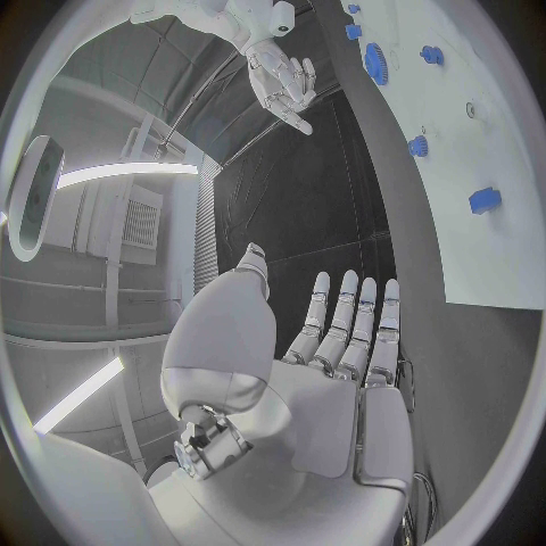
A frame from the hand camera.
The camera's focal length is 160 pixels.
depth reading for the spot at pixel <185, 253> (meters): 1.88
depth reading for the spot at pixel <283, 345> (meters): 0.95
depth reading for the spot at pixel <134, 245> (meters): 1.73
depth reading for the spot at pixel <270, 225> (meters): 1.01
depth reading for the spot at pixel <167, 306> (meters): 2.06
